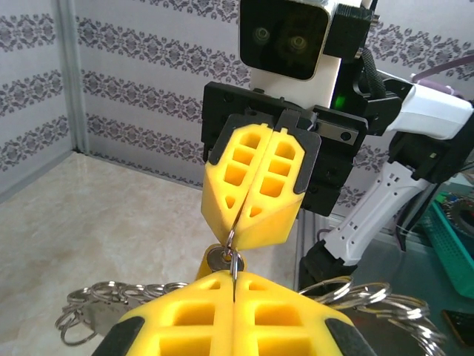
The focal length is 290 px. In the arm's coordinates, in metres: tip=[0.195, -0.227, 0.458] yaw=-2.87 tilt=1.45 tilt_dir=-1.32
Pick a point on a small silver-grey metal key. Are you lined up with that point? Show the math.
Small silver-grey metal key: pixel (218, 262)
Going straight down, the gripper lands: below the picture
Error right in the picture: about -0.003 m
Error up in the picture: about 0.031 m
Picture right, in the arm's axes = (cos(yaw), sin(yaw)) = (cos(-2.87), sin(-2.87)) = (-0.963, -0.268)
Picture up, in the arm's axes = (-sin(yaw), cos(yaw)) = (0.268, -0.963)
Move = error right * picture right + error up * picture up = -0.003 * (-0.963, -0.268) + 0.031 * (0.268, -0.963) = (0.011, -0.029) m
New position = tip + move = (0.195, -0.227) + (0.011, -0.029) = (0.206, -0.256) m
Distance to move = sqrt(0.011^2 + (-0.029)^2) = 0.031 m
Lined up (within 0.02 m)? 0.031 >= 0.02, so no
